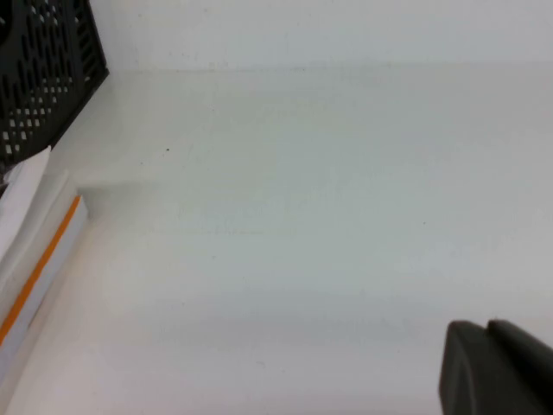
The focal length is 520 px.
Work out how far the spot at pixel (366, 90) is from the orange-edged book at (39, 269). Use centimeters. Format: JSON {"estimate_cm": 34.5}
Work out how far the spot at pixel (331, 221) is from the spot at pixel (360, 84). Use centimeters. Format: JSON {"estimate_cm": 21.2}
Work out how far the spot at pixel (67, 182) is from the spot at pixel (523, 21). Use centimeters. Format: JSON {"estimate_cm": 44.8}
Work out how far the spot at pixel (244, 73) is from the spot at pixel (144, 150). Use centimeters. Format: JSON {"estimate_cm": 16.2}
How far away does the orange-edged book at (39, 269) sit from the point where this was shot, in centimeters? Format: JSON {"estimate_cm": 32.2}
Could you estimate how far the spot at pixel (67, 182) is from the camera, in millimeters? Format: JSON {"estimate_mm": 378}
